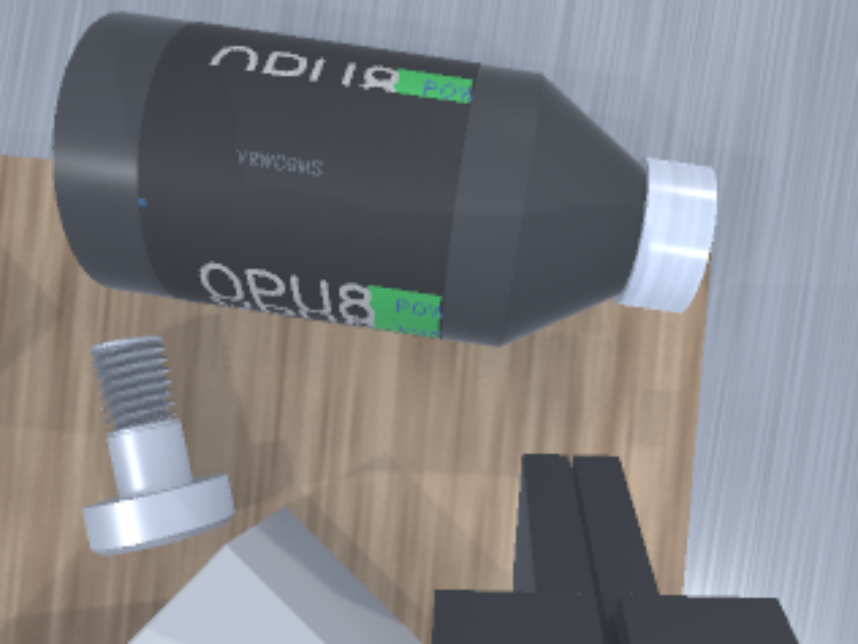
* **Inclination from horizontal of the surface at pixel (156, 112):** 4 deg
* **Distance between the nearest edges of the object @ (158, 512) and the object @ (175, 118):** 1.0cm
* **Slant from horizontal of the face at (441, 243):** 27 deg
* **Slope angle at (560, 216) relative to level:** 34 deg
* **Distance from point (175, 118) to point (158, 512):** 7.8cm
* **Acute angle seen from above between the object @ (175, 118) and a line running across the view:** 9 deg
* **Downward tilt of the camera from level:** 84 deg
